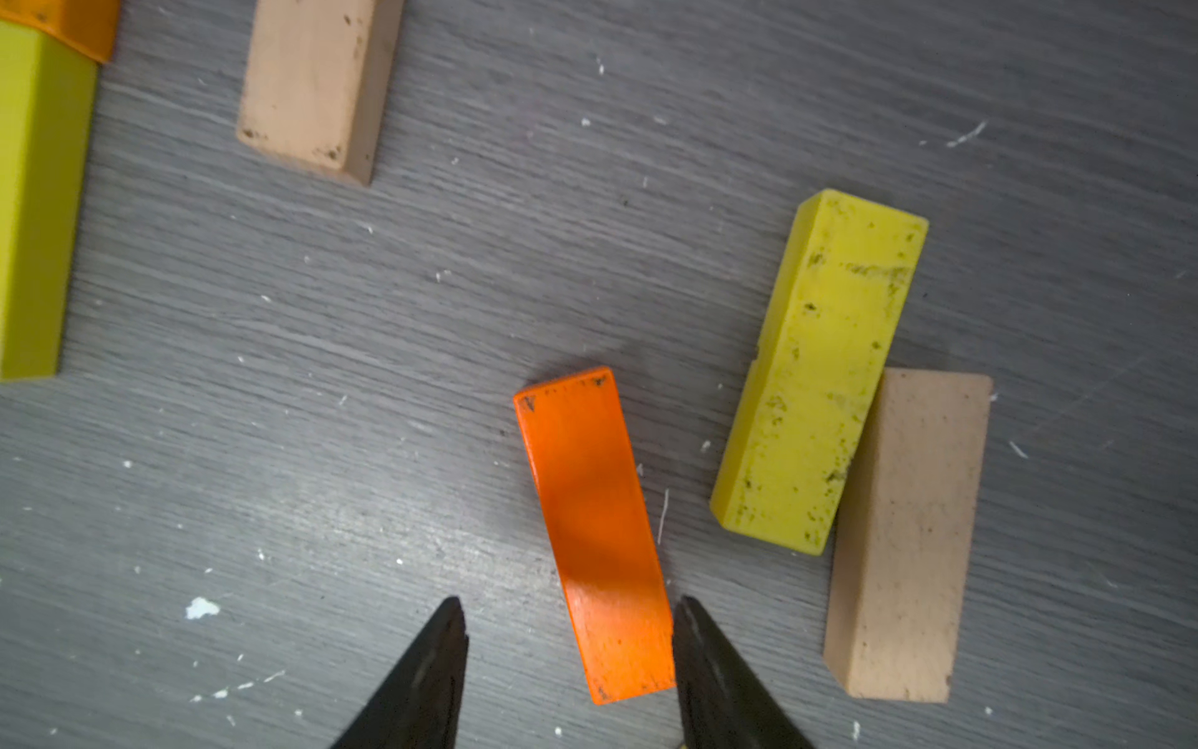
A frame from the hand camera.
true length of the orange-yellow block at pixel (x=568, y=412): 88 mm.
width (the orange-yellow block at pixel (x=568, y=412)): 28 mm.
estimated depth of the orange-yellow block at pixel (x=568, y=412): 117 mm.
